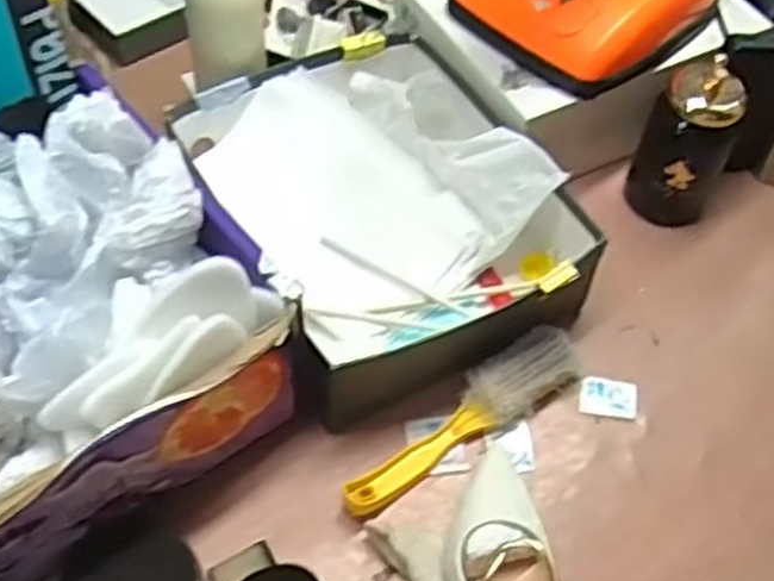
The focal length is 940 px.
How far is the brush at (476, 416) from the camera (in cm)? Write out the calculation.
Edges: (343, 498), (572, 344)
Physical span across the view ≈ 21.5 cm
Apparent span = √((572 − 343)² + (498 − 344)²) = 276 px
Distance from the camera = focal length × physical span ÷ apparent span = 940 × 21.5 ÷ 276 = 73.2 cm
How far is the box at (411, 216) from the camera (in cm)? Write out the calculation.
Edges: (300, 66), (458, 372)
Physical span across the view ≈ 29.6 cm
Apparent span = √((458 − 300)² + (372 − 66)²) = 344 px
Distance from the camera = focal length × physical span ÷ apparent span = 940 × 29.6 ÷ 344 = 80.9 cm
